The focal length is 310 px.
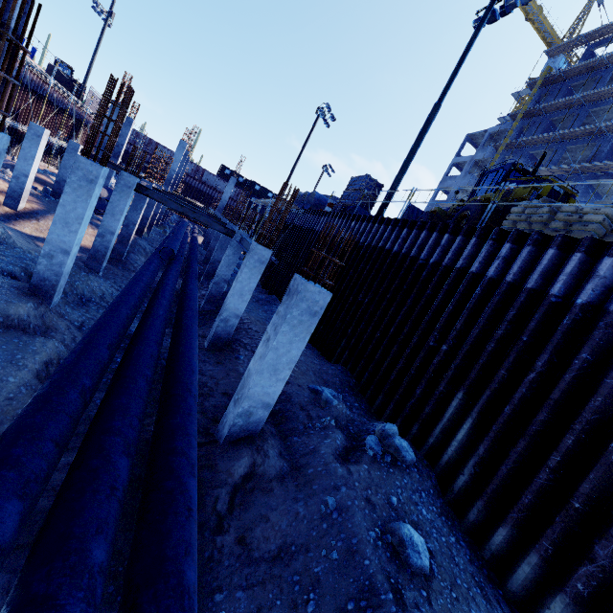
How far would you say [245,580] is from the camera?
4.21m

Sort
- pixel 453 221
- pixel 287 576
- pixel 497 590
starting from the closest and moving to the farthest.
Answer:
pixel 287 576 < pixel 497 590 < pixel 453 221

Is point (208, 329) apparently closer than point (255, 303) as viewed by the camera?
Yes

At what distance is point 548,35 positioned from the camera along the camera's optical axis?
5094 cm

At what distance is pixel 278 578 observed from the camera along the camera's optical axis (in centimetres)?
424

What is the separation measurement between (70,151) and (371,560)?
25384 mm

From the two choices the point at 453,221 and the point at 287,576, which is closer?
the point at 287,576

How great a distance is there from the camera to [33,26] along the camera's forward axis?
146 inches

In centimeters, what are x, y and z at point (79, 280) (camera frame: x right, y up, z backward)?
(-853, 99, -1149)

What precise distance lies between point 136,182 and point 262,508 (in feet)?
42.4

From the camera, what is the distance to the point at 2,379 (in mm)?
5766

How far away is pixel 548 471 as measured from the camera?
5113 millimetres

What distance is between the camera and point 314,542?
4.57 m

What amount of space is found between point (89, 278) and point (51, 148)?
88.4 ft

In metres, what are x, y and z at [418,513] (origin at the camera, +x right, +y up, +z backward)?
(2.02, -3.75, -5.55)

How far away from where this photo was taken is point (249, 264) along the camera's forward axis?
995cm

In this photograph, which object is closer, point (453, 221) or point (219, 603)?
point (219, 603)

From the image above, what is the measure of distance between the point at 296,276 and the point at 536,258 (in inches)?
211

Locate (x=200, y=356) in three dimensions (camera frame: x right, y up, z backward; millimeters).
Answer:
(-3348, -1591, -9695)

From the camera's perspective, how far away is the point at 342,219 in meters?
15.7

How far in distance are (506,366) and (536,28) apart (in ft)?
239

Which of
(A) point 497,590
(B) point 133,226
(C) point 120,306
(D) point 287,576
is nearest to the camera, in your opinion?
(D) point 287,576

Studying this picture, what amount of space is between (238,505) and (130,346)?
3.83 metres
